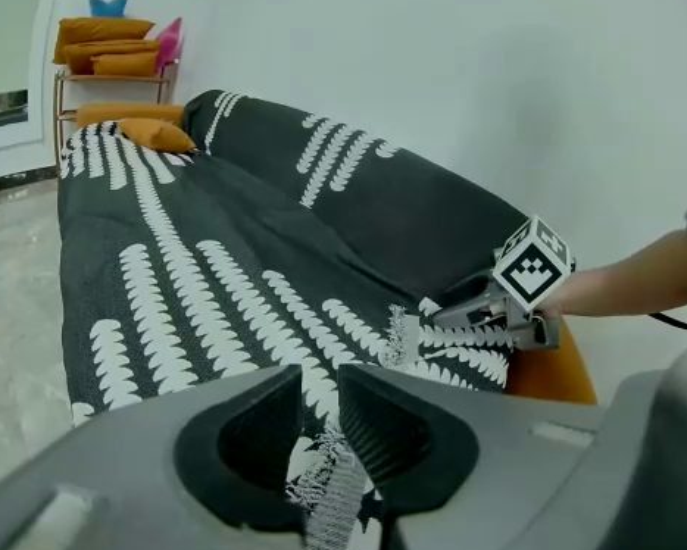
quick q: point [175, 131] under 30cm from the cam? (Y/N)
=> N.
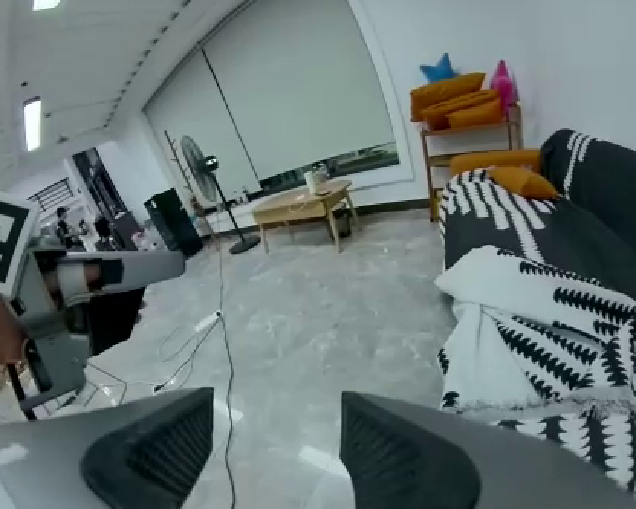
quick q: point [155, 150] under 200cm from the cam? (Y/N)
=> N.
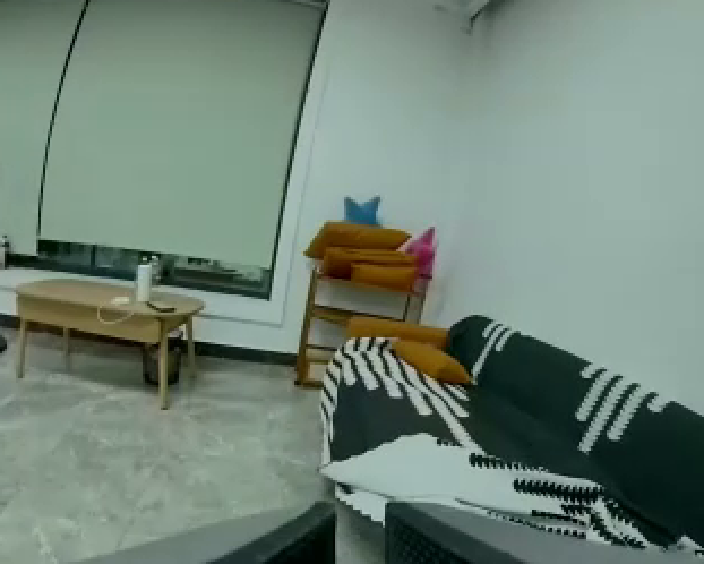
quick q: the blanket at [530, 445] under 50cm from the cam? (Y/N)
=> N.
